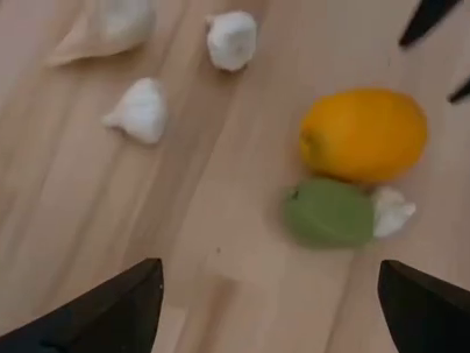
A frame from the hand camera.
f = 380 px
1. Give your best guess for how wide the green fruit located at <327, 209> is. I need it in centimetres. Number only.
3.8
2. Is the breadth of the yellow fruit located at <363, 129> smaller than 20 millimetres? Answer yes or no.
no
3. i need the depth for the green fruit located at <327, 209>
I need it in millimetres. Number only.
211
